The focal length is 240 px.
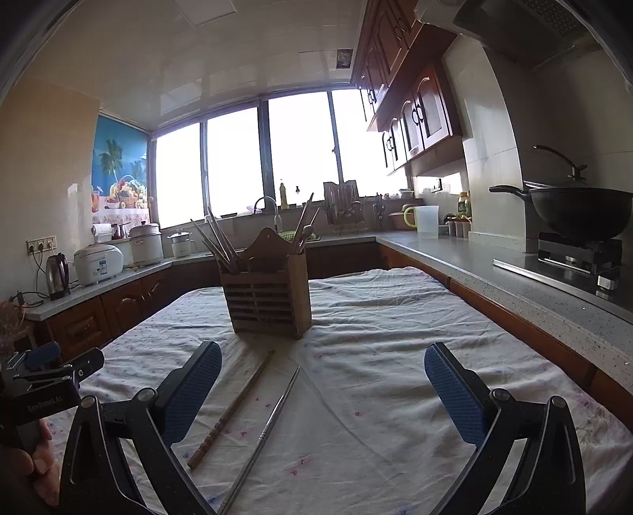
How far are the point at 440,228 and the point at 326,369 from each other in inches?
42.50

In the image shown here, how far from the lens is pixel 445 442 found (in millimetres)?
139

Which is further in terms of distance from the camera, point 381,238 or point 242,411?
point 381,238

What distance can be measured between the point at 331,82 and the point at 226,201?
4.697 ft

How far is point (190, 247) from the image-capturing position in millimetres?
1749

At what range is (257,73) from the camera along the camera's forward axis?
1381 millimetres

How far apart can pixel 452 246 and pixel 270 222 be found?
1.41 m

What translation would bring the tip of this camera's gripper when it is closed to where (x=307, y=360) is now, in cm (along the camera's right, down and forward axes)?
(-1.8, 8.0, 17.2)

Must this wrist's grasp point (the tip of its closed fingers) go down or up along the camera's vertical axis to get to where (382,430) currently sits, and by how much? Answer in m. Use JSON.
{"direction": "down", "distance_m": 0.099}

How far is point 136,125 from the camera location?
1.52m

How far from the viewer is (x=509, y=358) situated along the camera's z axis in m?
0.22

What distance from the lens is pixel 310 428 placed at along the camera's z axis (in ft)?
0.61

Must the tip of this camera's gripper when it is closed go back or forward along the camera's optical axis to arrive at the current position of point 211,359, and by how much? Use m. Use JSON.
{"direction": "back", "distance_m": 0.034}

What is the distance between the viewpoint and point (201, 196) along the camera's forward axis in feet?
6.43

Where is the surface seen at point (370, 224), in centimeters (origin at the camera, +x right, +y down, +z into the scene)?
(36.2, -34.9, 176.2)

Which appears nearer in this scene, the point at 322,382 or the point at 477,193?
the point at 322,382

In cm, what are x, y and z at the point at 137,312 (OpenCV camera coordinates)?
(-100.2, 22.5, 104.0)

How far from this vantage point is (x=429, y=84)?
2.535 ft

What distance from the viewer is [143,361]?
309 millimetres

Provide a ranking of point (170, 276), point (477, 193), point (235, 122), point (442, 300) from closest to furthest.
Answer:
point (442, 300) < point (477, 193) < point (170, 276) < point (235, 122)

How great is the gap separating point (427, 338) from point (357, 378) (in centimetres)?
12.6

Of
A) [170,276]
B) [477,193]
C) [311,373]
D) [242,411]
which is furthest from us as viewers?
[170,276]

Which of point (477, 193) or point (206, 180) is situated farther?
point (206, 180)

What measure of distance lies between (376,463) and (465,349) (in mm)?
197

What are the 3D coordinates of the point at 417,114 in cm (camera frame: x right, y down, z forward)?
(49.5, -80.0, 98.6)

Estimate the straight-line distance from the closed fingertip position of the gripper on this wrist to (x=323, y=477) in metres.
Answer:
0.11

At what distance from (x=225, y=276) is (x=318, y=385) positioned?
243mm
